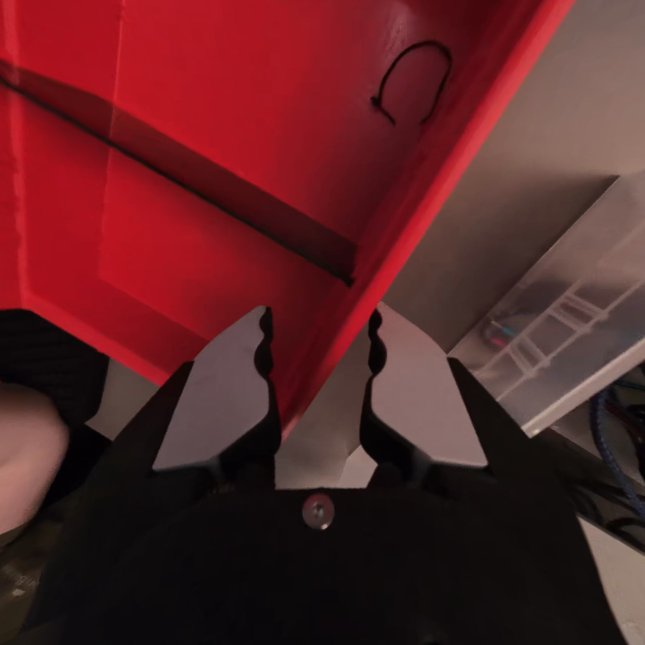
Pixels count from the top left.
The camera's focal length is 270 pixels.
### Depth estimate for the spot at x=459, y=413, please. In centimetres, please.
About 7.3 cm

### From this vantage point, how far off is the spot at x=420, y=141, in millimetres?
About 136 mm

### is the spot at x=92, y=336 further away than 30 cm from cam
Nope

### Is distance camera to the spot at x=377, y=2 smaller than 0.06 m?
Nope

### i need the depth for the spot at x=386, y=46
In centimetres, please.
About 13.5 cm

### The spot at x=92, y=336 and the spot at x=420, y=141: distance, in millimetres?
About 247 mm

